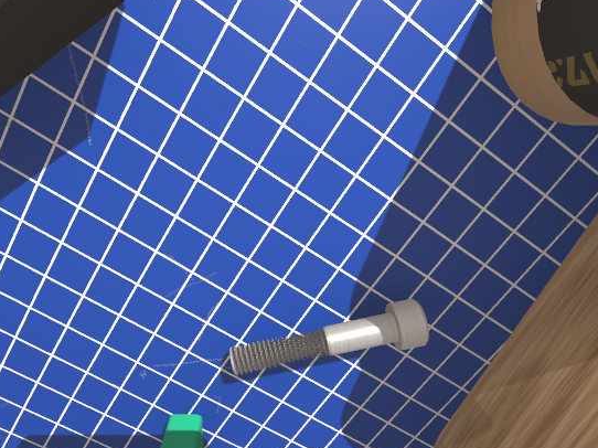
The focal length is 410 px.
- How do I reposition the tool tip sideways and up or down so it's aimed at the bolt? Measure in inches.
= left by 0.4, up by 1.5
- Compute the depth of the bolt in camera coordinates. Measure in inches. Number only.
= 4.1
